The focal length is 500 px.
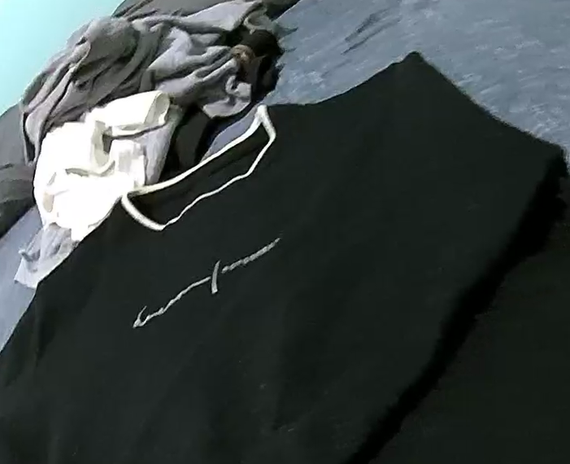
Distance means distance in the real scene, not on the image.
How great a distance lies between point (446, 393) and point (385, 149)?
0.164 metres

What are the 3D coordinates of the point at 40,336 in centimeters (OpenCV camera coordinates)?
(-22.2, 8.7, 40.8)

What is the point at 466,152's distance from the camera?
235mm

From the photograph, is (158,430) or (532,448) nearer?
(532,448)

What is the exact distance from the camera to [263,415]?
0.669 feet

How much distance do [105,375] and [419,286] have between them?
0.735 feet

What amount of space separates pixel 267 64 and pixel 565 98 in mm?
389

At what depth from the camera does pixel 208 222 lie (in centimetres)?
38.9

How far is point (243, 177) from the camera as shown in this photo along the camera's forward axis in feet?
1.342

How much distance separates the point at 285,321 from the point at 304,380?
0.137 feet

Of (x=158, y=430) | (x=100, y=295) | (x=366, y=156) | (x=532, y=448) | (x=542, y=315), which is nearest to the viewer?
(x=532, y=448)

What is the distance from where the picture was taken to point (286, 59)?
0.612 metres

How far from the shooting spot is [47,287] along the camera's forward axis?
44.7 centimetres

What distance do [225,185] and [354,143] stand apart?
0.128 metres

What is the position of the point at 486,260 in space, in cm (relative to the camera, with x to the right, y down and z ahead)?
(7.9, 0.8, 18.7)

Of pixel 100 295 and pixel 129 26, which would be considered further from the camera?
pixel 129 26

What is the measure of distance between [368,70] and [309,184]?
0.579ft

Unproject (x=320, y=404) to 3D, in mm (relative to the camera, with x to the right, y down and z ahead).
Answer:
(15, 68, 191)

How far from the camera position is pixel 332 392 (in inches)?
7.56

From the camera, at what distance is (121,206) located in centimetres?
47.4

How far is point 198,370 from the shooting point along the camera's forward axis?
0.841ft

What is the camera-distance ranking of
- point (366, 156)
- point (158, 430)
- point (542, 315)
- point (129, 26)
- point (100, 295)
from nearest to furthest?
1. point (542, 315)
2. point (158, 430)
3. point (366, 156)
4. point (100, 295)
5. point (129, 26)
